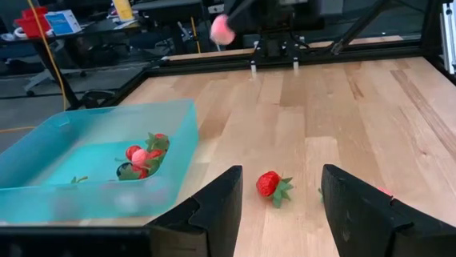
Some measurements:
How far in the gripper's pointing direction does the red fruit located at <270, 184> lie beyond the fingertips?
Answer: 171 mm
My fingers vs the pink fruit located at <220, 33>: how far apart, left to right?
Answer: left by 59 mm
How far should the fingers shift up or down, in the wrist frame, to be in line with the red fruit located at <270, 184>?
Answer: down by 105 mm
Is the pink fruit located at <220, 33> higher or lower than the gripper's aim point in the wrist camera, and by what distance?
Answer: up by 63 mm
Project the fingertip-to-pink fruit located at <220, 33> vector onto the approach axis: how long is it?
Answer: 255 mm
